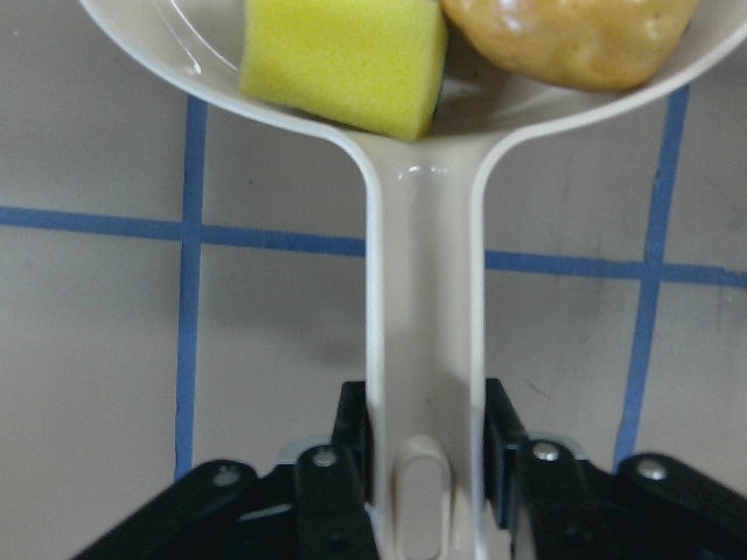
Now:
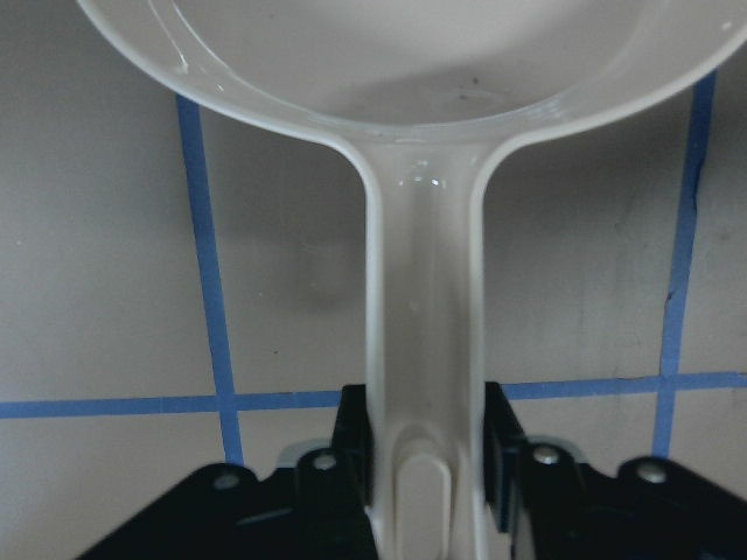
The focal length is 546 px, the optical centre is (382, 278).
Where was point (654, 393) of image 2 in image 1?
[637, 280]
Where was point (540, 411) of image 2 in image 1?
[518, 286]
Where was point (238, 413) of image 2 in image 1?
[203, 246]
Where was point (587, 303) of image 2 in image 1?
[573, 171]
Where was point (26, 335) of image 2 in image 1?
[3, 130]
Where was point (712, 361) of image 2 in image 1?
[698, 252]
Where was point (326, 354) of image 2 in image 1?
[304, 191]
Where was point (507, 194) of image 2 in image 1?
hidden
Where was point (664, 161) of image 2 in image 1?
hidden
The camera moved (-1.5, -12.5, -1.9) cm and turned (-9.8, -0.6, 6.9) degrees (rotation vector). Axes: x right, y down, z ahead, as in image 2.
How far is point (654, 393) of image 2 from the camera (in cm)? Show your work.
Match in image 1: (637, 280)
Lens distortion: small
With the camera's turn undone = (637, 280) rotated by (9.8, 0.6, -6.9) degrees = (642, 154)
Shift in y = 154 - 393 = -239 px
Pixels from centre = 154 - 278 = -124 px
Depth = (focal length * move down - pixels from centre * move ahead) / shift = (546 * (-12.5) - (-124) * (-1.9)) / (-239) = (-6825 - 235.6) / (-239) = -7060.6 / (-239) = 29.5 cm
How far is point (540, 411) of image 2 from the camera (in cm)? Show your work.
Match in image 1: (518, 286)
Lens distortion: small
With the camera's turn undone = (518, 286) rotated by (9.8, 0.6, -6.9) degrees = (520, 175)
Shift in y = 175 - 411 = -236 px
Pixels from centre = 175 - 278 = -103 px
Depth = (focal length * move down - pixels from centre * move ahead) / shift = (546 * (-12.5) - (-103) * (-1.9)) / (-236) = (-6825 - 195.7) / (-236) = -7020.7 / (-236) = 29.7 cm
